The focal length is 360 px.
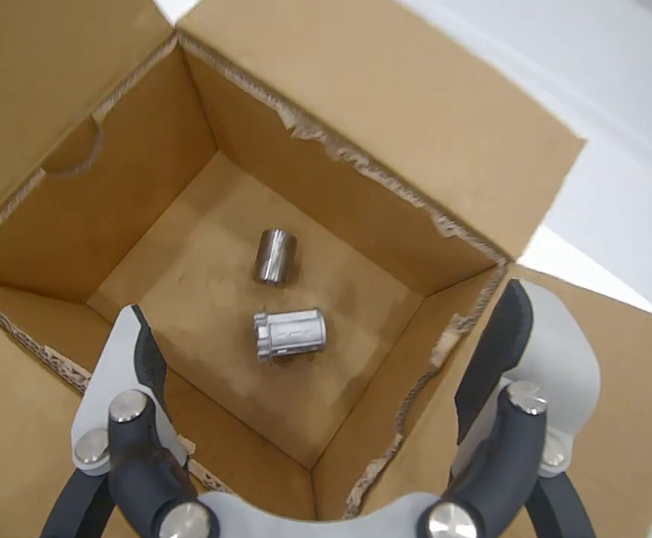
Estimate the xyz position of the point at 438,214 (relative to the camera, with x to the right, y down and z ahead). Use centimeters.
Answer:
(7.9, -3.6, 25.8)

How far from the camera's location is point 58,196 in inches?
10.24

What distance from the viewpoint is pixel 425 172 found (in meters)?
0.255

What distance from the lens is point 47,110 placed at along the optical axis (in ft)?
0.748

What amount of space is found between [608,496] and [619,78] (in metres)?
1.752

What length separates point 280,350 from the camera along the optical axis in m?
0.334

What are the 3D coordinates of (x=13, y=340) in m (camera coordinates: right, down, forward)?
(-0.187, 0.043, 0.210)

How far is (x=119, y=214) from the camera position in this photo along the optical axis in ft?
1.091

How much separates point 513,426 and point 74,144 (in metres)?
0.303

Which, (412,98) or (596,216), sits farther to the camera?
(596,216)

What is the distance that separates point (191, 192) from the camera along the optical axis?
398 mm

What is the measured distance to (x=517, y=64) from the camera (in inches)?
49.99

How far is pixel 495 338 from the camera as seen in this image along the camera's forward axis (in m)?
0.091

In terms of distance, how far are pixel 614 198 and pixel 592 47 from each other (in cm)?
66.0

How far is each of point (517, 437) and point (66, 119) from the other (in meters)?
0.303

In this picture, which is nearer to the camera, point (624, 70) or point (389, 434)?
point (389, 434)

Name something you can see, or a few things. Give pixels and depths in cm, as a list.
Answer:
- smooth metal cylinder [275, 257]: 35.9 cm
